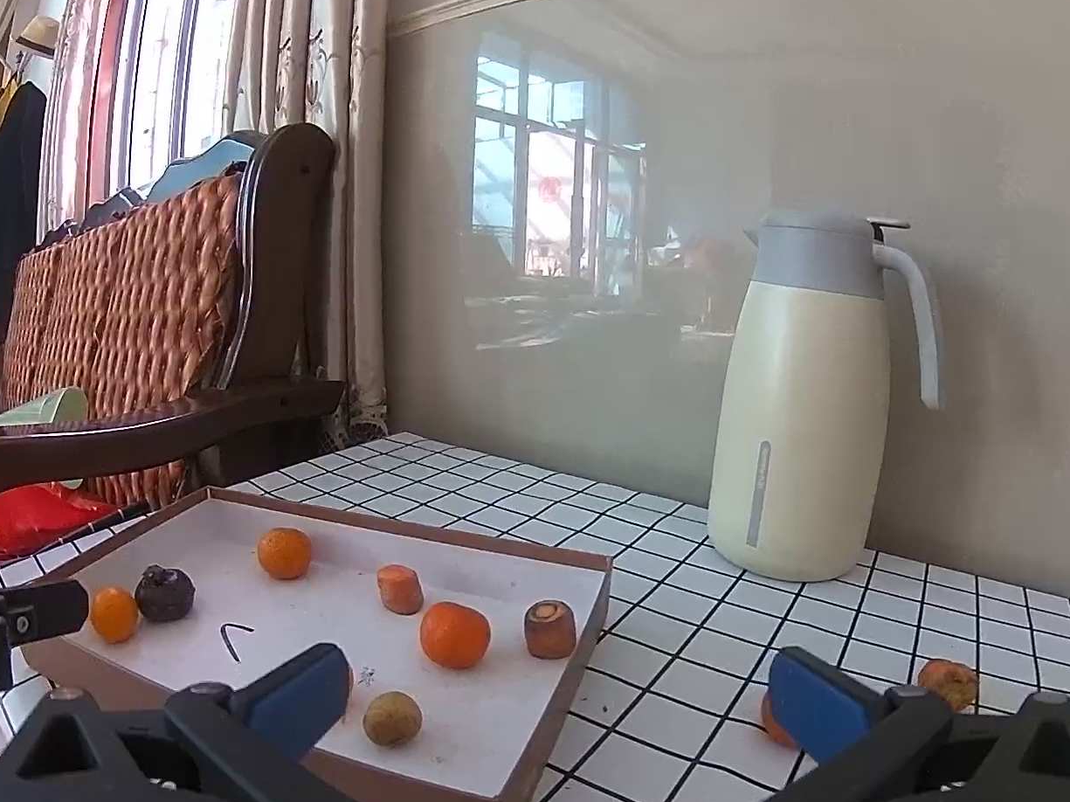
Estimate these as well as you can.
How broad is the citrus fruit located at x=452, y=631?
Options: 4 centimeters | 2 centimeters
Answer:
4 centimeters
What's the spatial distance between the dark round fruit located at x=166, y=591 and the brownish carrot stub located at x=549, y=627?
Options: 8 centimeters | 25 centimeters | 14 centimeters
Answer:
25 centimeters
